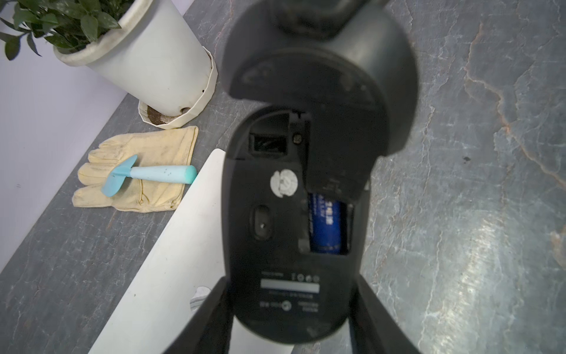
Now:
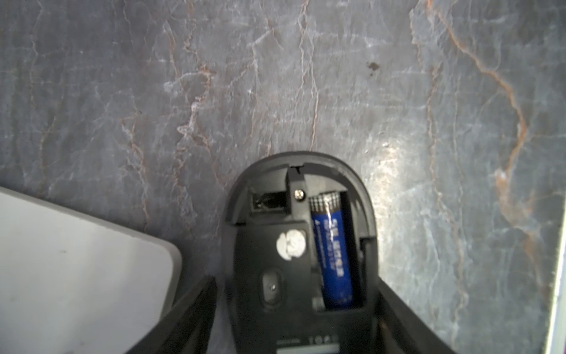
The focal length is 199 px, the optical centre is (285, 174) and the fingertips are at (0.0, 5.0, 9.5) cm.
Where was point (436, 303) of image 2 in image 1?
[498, 298]
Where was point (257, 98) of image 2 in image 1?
[395, 164]
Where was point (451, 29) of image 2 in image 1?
[523, 145]
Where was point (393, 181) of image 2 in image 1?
[473, 221]
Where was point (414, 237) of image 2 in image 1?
[485, 255]
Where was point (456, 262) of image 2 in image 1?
[516, 278]
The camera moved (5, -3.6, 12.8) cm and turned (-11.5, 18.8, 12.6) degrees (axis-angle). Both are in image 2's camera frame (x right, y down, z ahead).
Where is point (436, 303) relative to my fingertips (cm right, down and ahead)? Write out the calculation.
Match in image 1: (498, 298)
Lens distortion: small
Without the rotation = (498, 298) rotated by (11.5, -18.8, -12.6) degrees = (394, 199)
Shift in y = 199 - 303 = -104 px
Pixels from centre = 199 - 174 = 25 px
Depth = (focal length * move down - pixels from centre * move ahead) / shift = (199 * (-3.6) - 25 * 12.8) / (-104) = (-716.4 - 320) / (-104) = -1036.4 / (-104) = 10.0 cm
Right of the camera ≈ 7.6 cm
Down from the camera ≈ 6.1 cm
Offset = (right, down, depth) - fingertips = (7.6, 6.1, 10.0) - (0.0, 5.0, 9.5) = (7.6, 1.1, 0.5) cm
Is that point where the fingertips would close? no
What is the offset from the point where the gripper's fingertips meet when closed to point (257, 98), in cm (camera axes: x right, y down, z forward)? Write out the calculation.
Match in image 1: (395, 164)
Lens distortion: small
Without the rotation = (395, 164) rotated by (11.5, -18.8, -12.6) degrees = (315, 111)
Shift in x = 315 - 257 = 58 px
Pixels from centre = 315 - 285 = 30 px
Depth = (focal length * move right - pixels from centre * move ahead) / shift = (199 * 5 - 30 * 12.8) / 58 = (995 - 384) / 58 = 611 / 58 = 10.5 cm
Right of the camera ≈ -1.5 cm
Down from the camera ≈ -3.7 cm
Offset = (right, down, depth) - fingertips = (-1.5, -3.7, 10.5) - (0.0, 5.0, 9.5) = (-1.5, -8.7, 1.0) cm
Is that point where the fingertips would close? no
